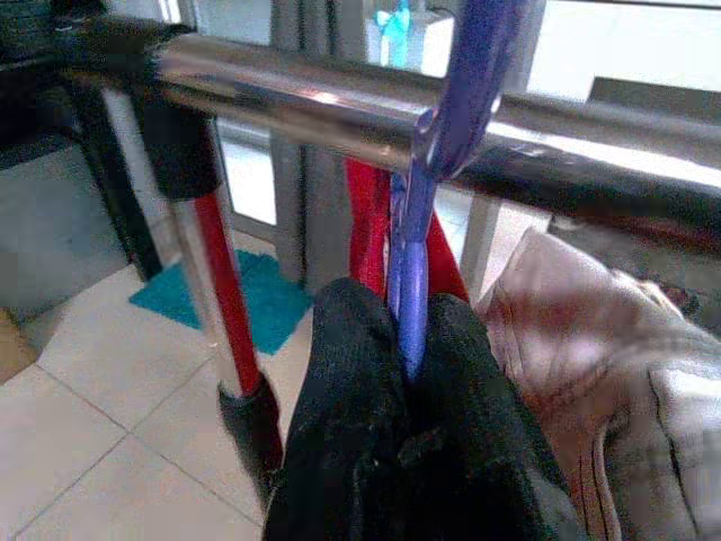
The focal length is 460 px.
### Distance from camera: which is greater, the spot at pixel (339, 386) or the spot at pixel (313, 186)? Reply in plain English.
In this photo, of the spot at pixel (339, 386) and the spot at pixel (313, 186), the more distant one is the spot at pixel (313, 186).

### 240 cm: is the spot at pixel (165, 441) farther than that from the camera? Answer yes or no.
no

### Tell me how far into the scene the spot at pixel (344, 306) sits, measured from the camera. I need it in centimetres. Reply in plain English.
From the viewpoint of this photo, the spot at pixel (344, 306) is 7.7 cm away.

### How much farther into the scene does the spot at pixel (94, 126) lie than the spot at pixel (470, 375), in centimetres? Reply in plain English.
The difference in camera distance, the spot at pixel (94, 126) minus the spot at pixel (470, 375), is 104.6 cm.

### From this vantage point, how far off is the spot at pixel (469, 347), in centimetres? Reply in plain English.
The image puts the spot at pixel (469, 347) at a depth of 7.1 cm.

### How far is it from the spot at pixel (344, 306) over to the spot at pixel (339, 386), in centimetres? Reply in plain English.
The real-world distance between the spot at pixel (344, 306) and the spot at pixel (339, 386) is approximately 1.7 cm.

